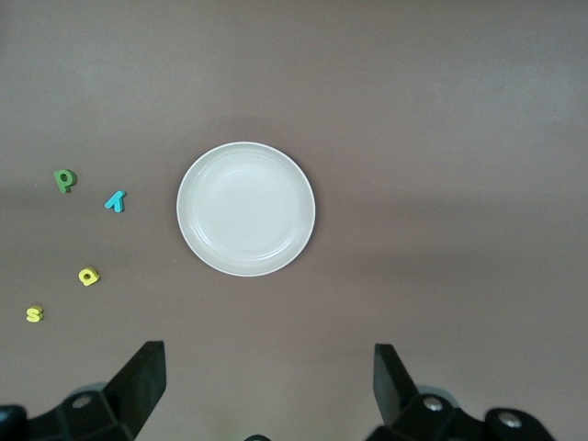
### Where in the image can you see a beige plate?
[247, 209]

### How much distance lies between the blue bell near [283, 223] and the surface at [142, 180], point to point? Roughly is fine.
Can't see any blue bell.

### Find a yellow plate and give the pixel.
Can't see any yellow plate.

